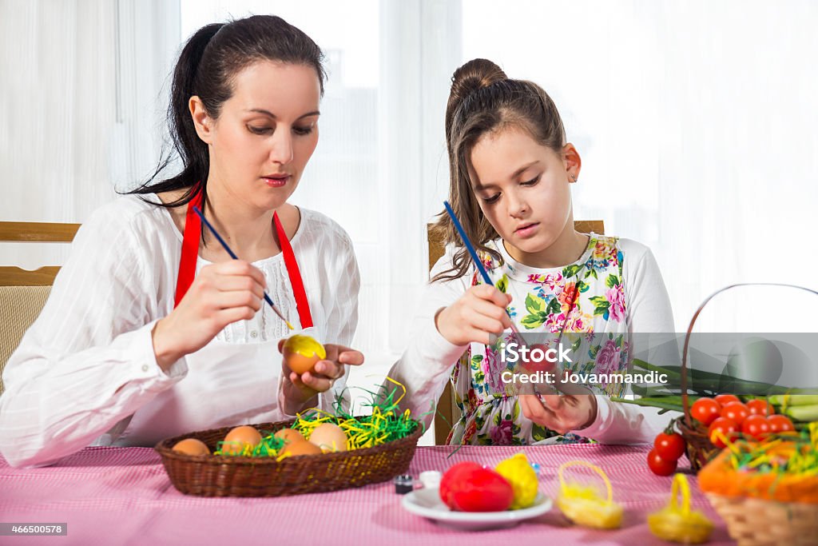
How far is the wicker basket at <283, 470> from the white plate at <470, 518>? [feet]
It comes to 0.7 feet.
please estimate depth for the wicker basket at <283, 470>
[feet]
It's about 4.1 feet away.
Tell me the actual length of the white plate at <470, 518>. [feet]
Looks like 0.5 feet.
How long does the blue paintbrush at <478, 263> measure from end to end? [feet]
My estimate is 0.7 feet.
